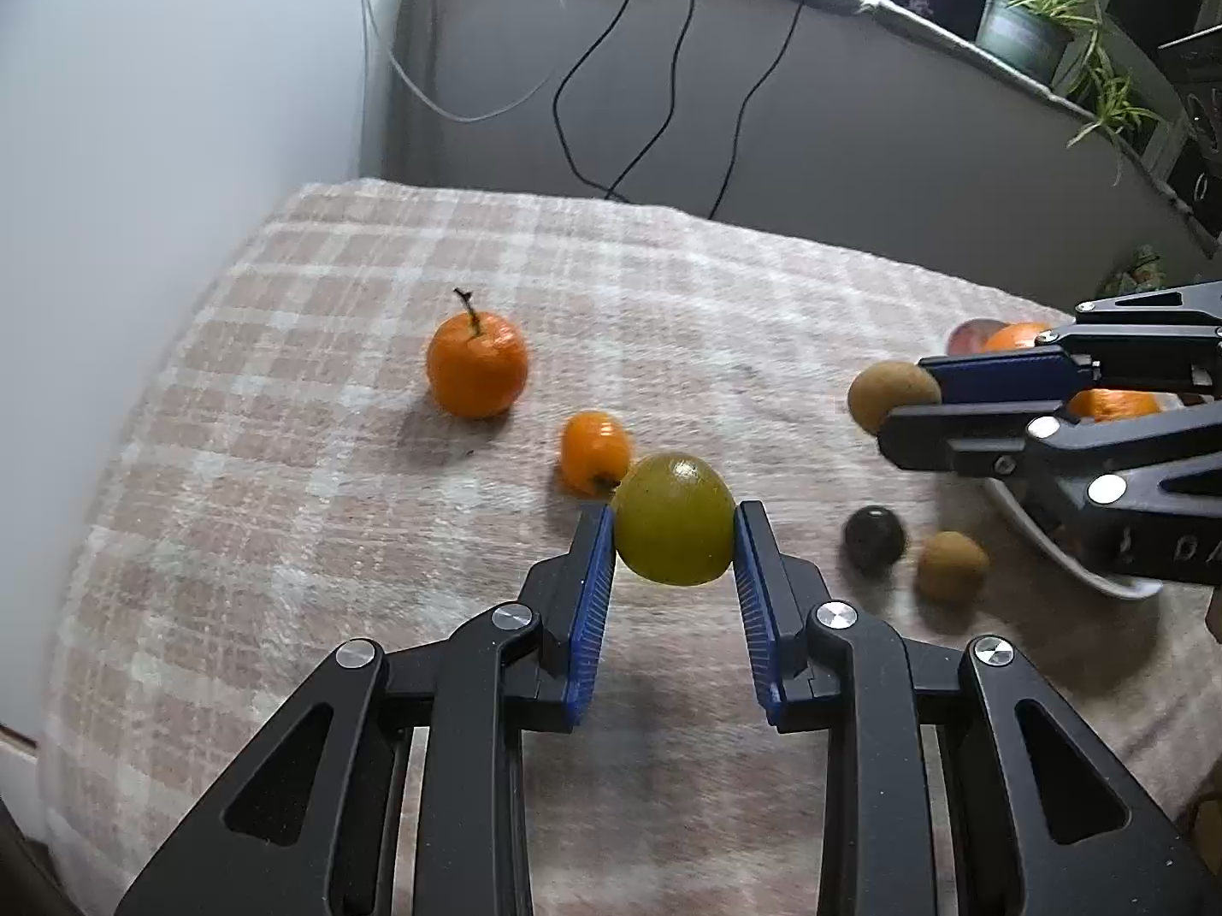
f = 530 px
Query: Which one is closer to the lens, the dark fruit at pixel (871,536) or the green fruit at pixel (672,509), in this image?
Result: The green fruit.
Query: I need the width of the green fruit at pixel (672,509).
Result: It's about 2.6 centimeters across.
